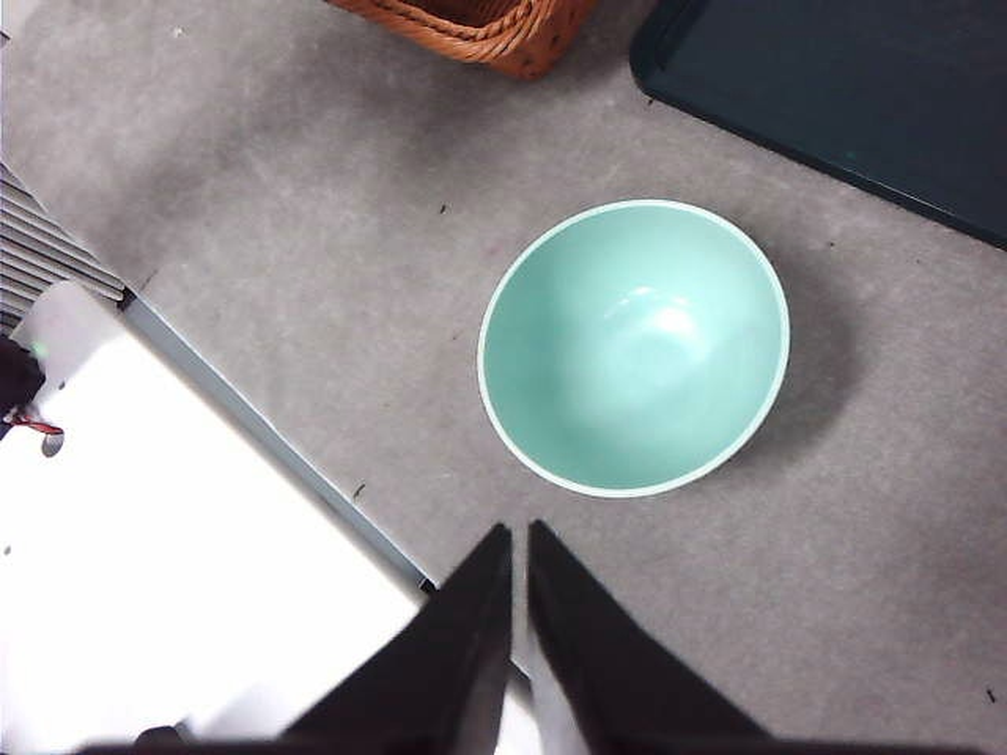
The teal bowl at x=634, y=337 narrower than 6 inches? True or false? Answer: True
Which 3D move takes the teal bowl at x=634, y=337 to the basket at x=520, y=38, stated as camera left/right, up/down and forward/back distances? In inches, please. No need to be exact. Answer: Left: 2 inches / up: 5 inches / forward: 0 inches
